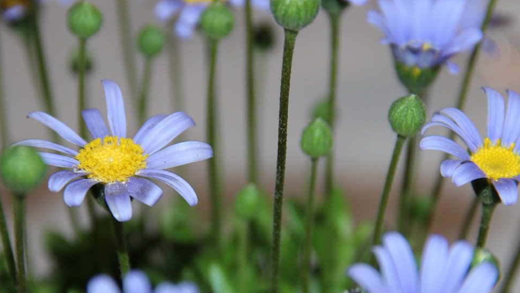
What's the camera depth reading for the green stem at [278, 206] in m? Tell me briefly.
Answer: 0.17m.
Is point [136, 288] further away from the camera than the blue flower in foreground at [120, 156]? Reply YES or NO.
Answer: NO.
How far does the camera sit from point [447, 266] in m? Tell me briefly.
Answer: Looks like 0.15m.
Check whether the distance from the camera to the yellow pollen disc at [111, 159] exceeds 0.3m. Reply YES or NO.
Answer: NO.
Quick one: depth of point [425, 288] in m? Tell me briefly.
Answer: 0.15m, roughly.
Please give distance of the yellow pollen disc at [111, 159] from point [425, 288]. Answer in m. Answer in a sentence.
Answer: My estimate is 0.05m.
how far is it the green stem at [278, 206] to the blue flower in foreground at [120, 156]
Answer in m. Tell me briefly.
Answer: Best guess: 0.03m.
